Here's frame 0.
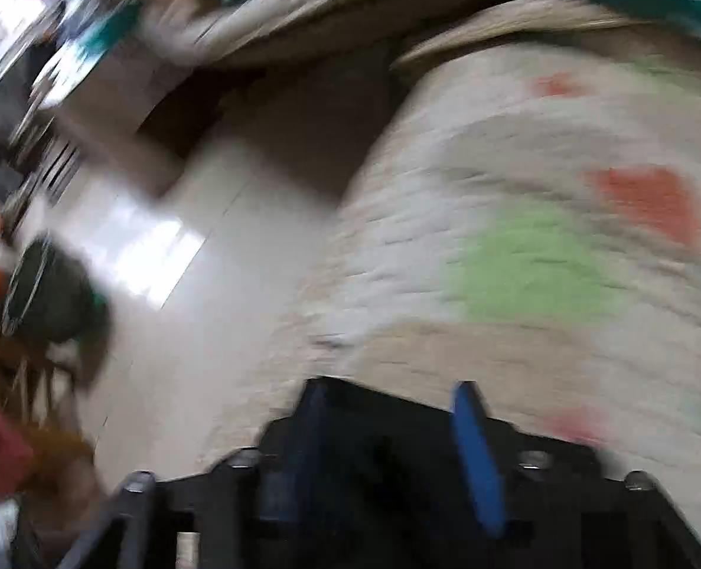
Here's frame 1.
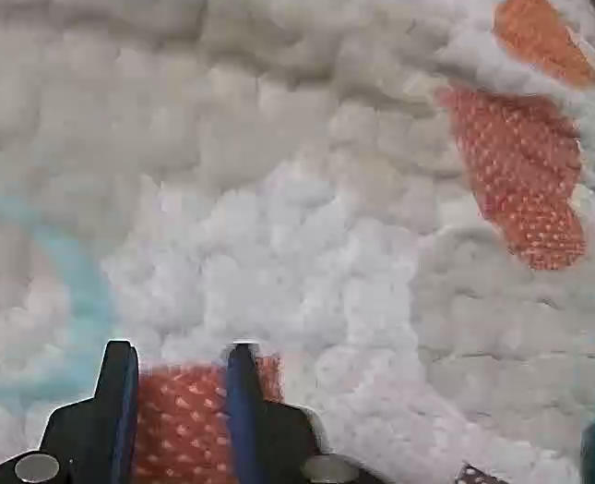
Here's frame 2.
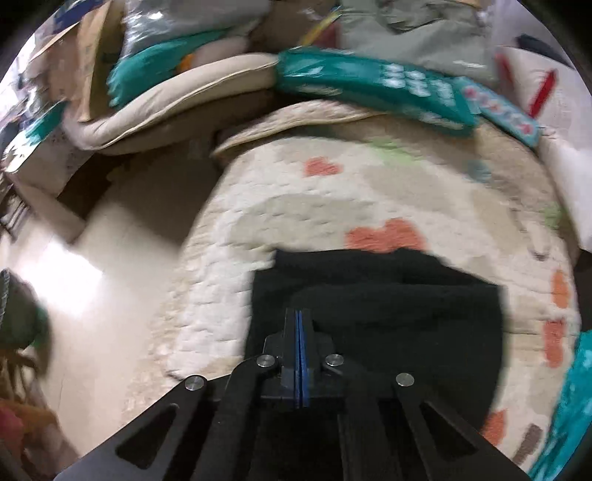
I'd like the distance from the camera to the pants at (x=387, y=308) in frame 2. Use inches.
5.3 in
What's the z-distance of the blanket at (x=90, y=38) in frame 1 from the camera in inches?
6.0 in
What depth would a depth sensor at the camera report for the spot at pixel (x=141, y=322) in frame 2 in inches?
20.1 in
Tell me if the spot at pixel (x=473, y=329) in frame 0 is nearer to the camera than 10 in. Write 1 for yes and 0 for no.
1
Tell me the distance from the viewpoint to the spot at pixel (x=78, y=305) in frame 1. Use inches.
5.3 in
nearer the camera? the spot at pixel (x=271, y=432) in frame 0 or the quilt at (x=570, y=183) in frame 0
the spot at pixel (x=271, y=432) in frame 0
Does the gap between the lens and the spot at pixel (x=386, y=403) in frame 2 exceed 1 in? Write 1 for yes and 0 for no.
1
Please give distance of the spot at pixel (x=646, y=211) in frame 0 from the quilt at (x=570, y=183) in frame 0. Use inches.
2.2 in
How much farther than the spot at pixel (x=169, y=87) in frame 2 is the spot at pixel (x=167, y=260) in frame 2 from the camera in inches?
13.9 in
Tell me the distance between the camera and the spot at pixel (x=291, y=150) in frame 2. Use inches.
11.4 in
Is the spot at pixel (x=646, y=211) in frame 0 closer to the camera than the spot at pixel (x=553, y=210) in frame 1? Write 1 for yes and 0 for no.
1
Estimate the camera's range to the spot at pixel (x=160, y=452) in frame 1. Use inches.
5.3 in
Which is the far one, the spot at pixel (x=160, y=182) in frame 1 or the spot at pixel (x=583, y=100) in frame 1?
the spot at pixel (x=583, y=100) in frame 1
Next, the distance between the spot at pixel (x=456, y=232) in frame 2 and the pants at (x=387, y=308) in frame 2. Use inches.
6.9 in
